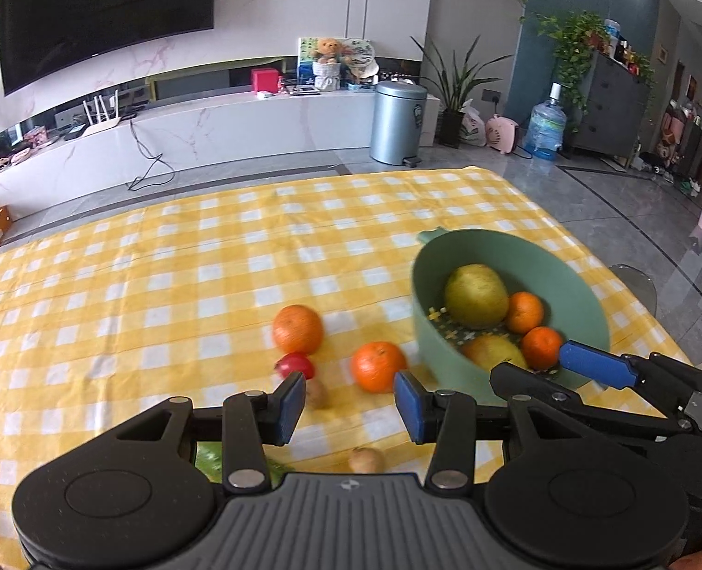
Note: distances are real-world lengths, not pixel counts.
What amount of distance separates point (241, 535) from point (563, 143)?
2997 mm

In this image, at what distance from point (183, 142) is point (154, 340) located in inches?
57.96

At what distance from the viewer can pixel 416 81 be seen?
186.3cm

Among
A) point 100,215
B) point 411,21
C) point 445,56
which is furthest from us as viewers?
point 445,56

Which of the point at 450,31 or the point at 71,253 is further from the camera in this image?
the point at 450,31

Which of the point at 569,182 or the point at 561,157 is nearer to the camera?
the point at 569,182

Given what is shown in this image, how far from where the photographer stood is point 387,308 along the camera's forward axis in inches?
14.38

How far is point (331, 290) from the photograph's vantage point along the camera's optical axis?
38.1 cm

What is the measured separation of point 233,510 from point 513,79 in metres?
2.788

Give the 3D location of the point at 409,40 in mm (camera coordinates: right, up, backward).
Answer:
(350, 1455, -1661)

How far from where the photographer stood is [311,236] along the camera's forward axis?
45.2cm

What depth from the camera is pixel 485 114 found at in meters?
2.166

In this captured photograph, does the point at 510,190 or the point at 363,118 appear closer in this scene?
the point at 510,190

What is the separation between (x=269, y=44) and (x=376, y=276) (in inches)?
67.04

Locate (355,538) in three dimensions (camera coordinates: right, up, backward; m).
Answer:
(0.001, -0.040, -0.044)

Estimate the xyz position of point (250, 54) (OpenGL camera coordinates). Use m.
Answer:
(-0.521, 1.212, -1.460)

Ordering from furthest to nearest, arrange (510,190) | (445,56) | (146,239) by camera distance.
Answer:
(445,56) > (510,190) > (146,239)

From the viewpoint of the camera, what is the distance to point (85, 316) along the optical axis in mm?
320

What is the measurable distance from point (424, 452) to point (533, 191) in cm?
180.6

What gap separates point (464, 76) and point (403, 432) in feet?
6.761

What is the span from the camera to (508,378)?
0.540ft

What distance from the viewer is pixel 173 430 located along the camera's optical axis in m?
0.073

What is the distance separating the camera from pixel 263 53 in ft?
4.848
